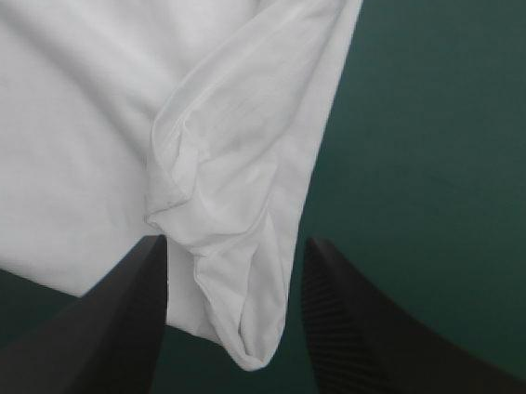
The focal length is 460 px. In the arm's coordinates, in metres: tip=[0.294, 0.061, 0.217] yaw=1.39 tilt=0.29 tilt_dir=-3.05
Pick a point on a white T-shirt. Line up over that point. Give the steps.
White T-shirt: at (128, 94)
Spot straight below the gripper: (250, 187)
Error right in the image ≈ -0.068 m
Error up in the image ≈ 0.050 m
Image right, in the arm's axes = (cos(yaw), sin(yaw)) = (cos(1.39), sin(1.39)) = (0.180, 0.984)
Image up, in the arm's axes = (-sin(yaw), cos(yaw)) = (-0.984, 0.180)
Move = error right × image right + error up × image up = -0.068 × (0.180, 0.984) + 0.050 × (-0.984, 0.180) = (-0.061, -0.058) m
Target = tip + move = (0.294, 0.061) + (-0.061, -0.058) = (0.233, 0.003) m
Distance to move = √((-0.061)² + (-0.058)²) = 0.084 m
Already lined up (within 0.02 m)? 0.084 ≥ 0.02, so no
